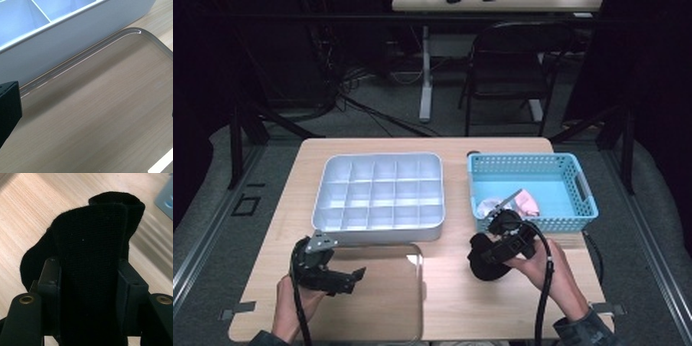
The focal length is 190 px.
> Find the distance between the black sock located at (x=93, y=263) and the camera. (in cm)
8.5 cm
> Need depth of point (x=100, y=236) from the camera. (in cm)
8.2 cm
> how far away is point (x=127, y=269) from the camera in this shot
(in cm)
9.0 cm
